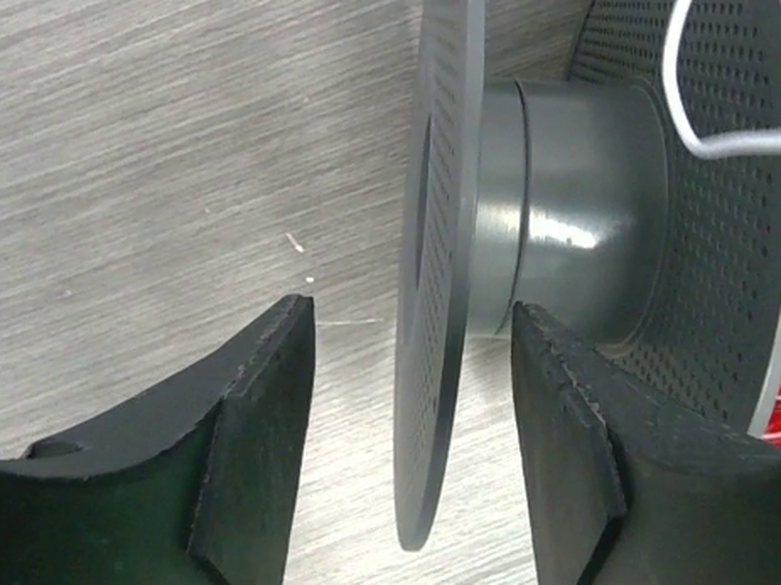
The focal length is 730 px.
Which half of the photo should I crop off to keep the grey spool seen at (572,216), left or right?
Left
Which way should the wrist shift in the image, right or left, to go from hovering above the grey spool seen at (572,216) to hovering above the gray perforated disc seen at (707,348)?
Right
